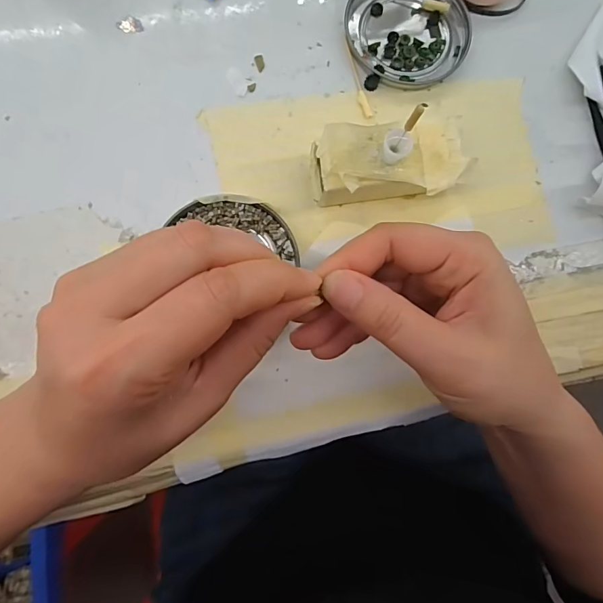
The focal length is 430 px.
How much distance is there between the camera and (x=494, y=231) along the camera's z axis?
25.1 centimetres

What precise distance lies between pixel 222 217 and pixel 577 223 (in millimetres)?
216

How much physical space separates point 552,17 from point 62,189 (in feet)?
1.071

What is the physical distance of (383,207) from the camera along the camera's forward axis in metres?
0.248

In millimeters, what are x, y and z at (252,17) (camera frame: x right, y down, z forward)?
(-31, -181, 255)

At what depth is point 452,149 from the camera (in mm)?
219

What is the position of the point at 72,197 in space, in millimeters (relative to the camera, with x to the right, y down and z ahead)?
(-130, -61, 249)

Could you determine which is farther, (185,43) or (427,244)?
(185,43)

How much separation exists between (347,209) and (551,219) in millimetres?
128

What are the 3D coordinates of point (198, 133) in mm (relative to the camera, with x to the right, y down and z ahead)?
(-61, -102, 251)

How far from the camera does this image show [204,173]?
250 millimetres

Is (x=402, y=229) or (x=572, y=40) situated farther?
(x=572, y=40)

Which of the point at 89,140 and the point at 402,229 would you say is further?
the point at 89,140

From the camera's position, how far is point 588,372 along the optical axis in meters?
0.250

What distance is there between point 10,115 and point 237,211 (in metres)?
0.145

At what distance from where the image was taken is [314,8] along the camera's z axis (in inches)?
10.03

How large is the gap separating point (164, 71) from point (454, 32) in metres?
0.188

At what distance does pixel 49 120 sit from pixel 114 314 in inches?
7.42

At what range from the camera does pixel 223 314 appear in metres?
0.137

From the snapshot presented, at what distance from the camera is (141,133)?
0.829 feet

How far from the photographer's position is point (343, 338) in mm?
194
